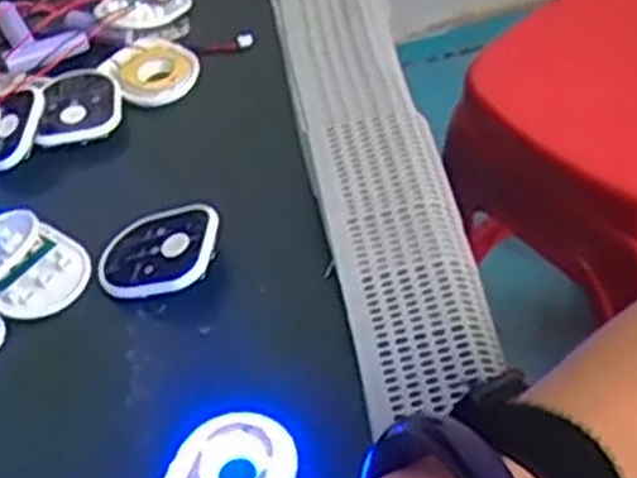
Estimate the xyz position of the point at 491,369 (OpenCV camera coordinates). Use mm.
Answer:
(69, 52, 394)

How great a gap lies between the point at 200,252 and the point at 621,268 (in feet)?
1.46

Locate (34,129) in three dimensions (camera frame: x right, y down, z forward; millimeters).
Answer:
(-146, -56, 505)

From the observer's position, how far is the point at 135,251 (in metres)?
0.45

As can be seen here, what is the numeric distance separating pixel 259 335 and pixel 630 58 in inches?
21.79

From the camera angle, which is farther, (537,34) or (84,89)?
(537,34)

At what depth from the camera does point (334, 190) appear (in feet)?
1.52

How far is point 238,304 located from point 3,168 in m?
0.16

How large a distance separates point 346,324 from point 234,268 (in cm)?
6.5

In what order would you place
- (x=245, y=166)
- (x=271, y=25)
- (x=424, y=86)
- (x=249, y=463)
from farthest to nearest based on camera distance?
1. (x=424, y=86)
2. (x=271, y=25)
3. (x=245, y=166)
4. (x=249, y=463)

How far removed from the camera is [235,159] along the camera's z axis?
50.0cm

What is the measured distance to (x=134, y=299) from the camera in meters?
0.44

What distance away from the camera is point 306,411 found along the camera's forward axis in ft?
1.27

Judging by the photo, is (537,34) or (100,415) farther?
(537,34)

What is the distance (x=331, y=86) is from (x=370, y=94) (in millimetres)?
23

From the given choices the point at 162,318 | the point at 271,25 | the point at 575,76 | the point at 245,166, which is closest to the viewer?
the point at 162,318

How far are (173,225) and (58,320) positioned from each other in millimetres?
67

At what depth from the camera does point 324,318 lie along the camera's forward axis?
419 mm

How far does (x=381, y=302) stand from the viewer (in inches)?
16.55

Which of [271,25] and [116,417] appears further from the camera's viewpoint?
[271,25]

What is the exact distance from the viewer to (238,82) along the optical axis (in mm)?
539

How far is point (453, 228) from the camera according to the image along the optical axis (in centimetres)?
44.3

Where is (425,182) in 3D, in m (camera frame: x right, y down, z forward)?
(0.050, -0.026, 0.461)
